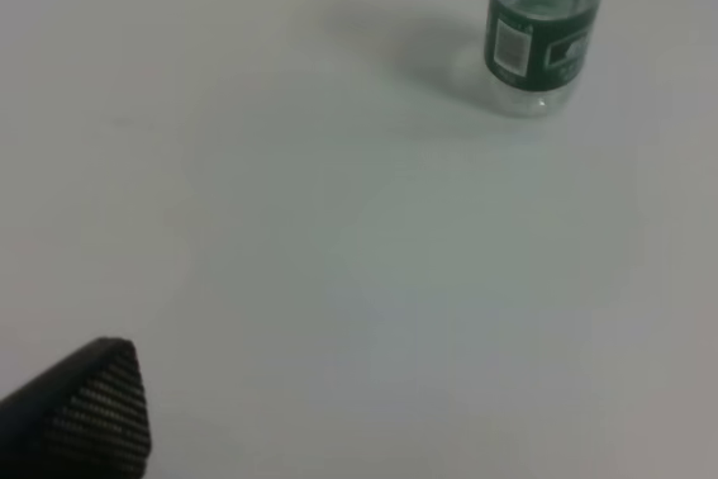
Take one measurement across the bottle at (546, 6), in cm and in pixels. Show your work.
Physical size ≈ 5.4 cm
Endpoints: (490, 1), (596, 12)
Size in the image = sqrt((596 - 490)^2 + (12 - 1)^2) = 107 px
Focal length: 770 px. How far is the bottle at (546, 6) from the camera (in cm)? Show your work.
Distance from the camera = focal length * physical size / size in the image = 770 * 5.4 / 107 = 38.9 cm
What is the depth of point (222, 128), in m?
0.432
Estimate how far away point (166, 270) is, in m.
0.376
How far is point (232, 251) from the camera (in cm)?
38.4
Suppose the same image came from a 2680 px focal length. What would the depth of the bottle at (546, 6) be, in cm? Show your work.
Distance from the camera = focal length * physical size / size in the image = 2680 * 5.4 / 107 = 135.3 cm
